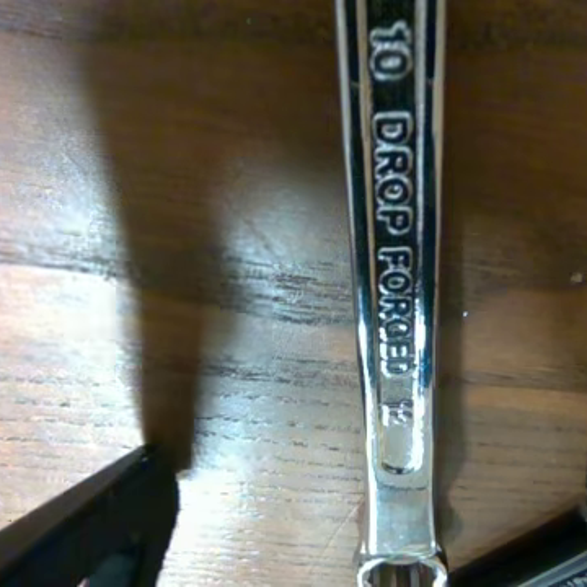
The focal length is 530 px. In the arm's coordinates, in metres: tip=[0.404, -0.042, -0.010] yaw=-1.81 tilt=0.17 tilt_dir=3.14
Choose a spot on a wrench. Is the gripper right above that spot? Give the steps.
Wrench: at (393, 294)
Where the gripper would land: (370, 485)
Error right in the image ≈ 0.003 m
Error up in the image ≈ 0.044 m
Image right, in the arm's axes = (cos(yaw), sin(yaw)) = (cos(-1.81), sin(-1.81)) = (-0.237, -0.972)
Image up, in the arm's axes = (-sin(yaw), cos(yaw)) = (0.972, -0.237)
Move = error right * image right + error up * image up = 0.003 * (-0.237, -0.972) + 0.044 * (0.972, -0.237) = (0.042, -0.013) m
Target = tip + move = (0.404, -0.042) + (0.042, -0.013) = (0.446, -0.055) m
Length of the move = sqrt(0.042^2 + (-0.013)^2) = 0.044 m
Lined up (within 0.02 m)? 0.044 >= 0.02, so no
